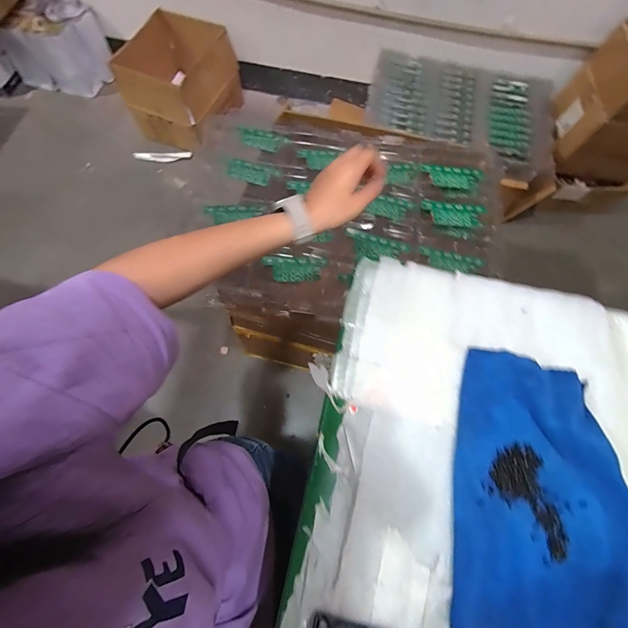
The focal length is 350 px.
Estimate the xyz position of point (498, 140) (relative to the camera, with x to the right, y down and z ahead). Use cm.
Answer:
(65.5, -61.6, 122.3)

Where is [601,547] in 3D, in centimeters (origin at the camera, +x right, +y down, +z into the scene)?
(24.8, 20.2, 29.8)

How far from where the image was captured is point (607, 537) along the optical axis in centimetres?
29.9

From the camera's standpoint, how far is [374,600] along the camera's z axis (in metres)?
0.286

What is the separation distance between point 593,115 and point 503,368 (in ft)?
4.152

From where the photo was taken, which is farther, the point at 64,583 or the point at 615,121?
the point at 615,121

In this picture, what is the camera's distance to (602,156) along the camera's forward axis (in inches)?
48.44

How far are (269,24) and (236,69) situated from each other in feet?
0.708

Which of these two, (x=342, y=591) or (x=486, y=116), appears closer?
(x=342, y=591)

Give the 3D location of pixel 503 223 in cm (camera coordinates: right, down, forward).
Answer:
(75.5, -35.9, 137.4)

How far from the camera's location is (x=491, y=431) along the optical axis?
0.335m

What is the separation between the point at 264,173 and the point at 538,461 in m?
0.718

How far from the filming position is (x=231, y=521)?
1.283 feet

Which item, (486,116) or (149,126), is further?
(149,126)

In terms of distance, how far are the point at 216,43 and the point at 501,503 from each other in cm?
165.6

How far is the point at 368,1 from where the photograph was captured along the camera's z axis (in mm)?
1217

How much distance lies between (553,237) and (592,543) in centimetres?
141.3

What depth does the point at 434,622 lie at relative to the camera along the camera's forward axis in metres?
0.282

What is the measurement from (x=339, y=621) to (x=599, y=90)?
1.552 m

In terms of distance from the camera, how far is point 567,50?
1.196 meters

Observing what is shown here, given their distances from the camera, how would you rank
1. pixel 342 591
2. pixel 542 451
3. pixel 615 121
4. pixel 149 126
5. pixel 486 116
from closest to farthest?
pixel 342 591
pixel 542 451
pixel 615 121
pixel 486 116
pixel 149 126

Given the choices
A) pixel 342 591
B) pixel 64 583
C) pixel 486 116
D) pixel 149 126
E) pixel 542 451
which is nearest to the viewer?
pixel 64 583

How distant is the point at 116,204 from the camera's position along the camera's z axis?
4.760 ft
